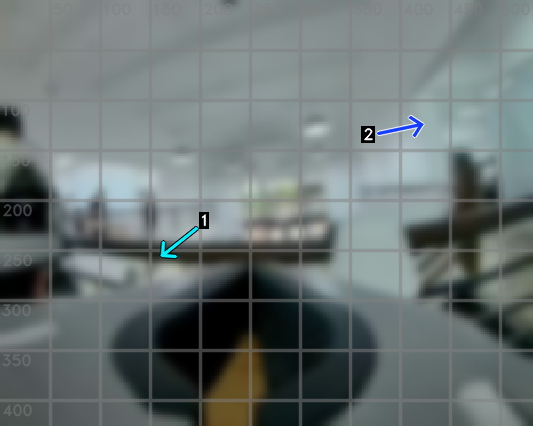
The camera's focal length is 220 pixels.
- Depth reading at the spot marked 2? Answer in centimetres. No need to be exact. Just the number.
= 254
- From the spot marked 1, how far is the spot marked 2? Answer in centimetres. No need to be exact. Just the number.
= 341
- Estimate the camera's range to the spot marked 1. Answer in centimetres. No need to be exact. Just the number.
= 83
